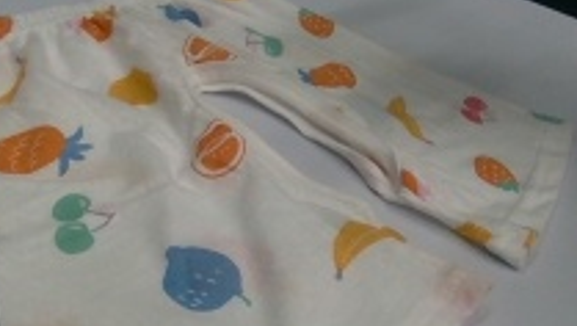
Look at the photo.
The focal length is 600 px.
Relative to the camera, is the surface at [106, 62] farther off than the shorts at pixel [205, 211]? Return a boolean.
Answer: True
